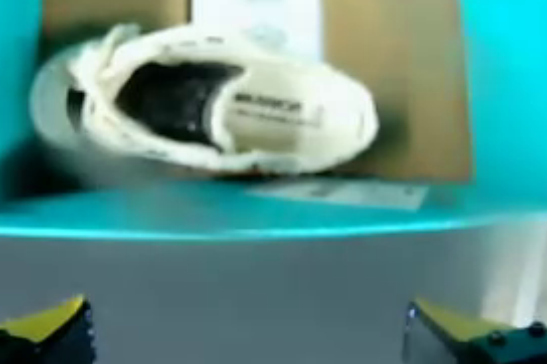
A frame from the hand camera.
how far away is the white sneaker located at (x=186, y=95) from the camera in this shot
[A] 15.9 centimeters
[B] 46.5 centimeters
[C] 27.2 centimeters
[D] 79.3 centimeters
C
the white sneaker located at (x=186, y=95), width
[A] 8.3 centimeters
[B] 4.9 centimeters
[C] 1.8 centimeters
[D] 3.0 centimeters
A
